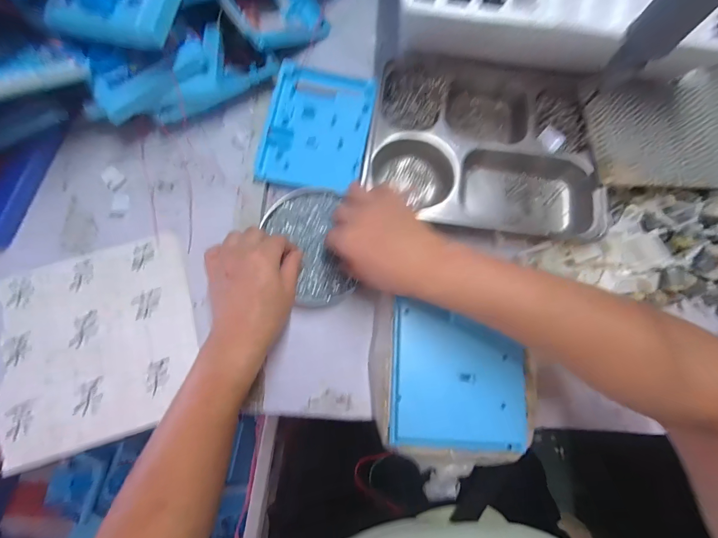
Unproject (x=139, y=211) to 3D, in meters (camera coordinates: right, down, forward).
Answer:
(-0.270, -0.070, 0.403)

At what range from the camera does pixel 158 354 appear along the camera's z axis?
0.367m

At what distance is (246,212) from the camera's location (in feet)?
1.327

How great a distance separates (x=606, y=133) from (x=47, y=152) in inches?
27.07

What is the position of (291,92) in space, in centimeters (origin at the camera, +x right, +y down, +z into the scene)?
(-8.7, -23.0, 42.6)

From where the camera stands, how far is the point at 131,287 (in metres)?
0.383

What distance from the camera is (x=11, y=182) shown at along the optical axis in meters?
0.406

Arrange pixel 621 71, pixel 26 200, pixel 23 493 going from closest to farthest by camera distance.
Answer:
pixel 621 71, pixel 26 200, pixel 23 493

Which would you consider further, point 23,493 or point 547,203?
point 23,493

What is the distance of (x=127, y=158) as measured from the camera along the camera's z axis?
41.9cm

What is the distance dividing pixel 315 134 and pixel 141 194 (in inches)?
9.05

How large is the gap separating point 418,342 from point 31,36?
51.7 cm

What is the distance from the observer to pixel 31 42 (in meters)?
0.343

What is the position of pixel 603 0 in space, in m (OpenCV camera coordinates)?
(0.243, -0.267, 0.325)

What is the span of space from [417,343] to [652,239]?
30.2cm

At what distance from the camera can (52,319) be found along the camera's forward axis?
371 millimetres

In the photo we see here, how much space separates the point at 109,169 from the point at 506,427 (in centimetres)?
54.2

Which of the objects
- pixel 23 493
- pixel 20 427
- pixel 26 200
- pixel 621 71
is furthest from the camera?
pixel 23 493

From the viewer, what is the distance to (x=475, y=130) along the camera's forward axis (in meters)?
0.437

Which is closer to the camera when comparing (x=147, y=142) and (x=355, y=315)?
(x=355, y=315)

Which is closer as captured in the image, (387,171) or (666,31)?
(666,31)

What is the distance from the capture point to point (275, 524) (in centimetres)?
45.1

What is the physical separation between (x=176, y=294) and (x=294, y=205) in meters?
0.170
